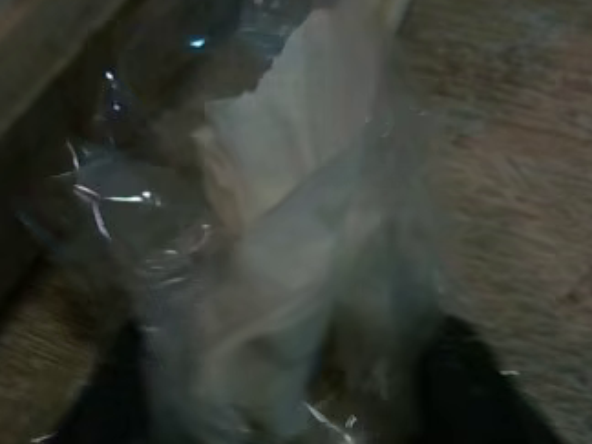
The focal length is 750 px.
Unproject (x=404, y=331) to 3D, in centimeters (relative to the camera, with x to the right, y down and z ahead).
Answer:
(1.3, 1.3, 9.0)

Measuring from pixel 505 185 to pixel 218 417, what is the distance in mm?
75

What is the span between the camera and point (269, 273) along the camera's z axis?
0.278 ft

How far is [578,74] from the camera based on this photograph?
0.487 feet

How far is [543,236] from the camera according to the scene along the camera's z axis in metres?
0.13

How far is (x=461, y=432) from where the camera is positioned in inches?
3.22

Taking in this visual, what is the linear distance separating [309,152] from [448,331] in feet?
0.09

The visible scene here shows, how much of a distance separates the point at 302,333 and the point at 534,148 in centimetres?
7.4

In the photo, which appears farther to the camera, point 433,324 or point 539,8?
point 539,8

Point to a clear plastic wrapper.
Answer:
(276,216)

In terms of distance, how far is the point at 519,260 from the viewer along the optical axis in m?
0.13

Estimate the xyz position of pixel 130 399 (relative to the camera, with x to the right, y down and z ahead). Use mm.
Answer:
(-18, 19, 78)

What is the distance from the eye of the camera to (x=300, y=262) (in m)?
0.09

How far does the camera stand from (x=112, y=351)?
0.08 metres

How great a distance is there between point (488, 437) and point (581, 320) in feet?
0.16

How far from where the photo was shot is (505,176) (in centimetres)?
13.8
